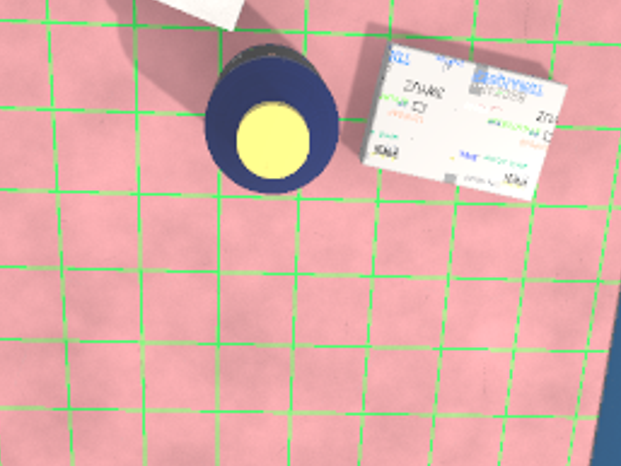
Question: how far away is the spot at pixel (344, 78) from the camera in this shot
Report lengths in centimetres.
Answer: 49.6 cm.

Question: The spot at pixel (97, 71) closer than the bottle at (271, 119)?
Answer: No.

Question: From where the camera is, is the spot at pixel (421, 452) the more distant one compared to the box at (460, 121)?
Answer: Yes.

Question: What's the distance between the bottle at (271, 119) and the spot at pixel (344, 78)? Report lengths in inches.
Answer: 5.2 in.

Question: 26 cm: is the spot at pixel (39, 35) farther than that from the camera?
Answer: Yes.

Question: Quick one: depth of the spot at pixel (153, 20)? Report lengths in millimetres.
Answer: 483 mm.

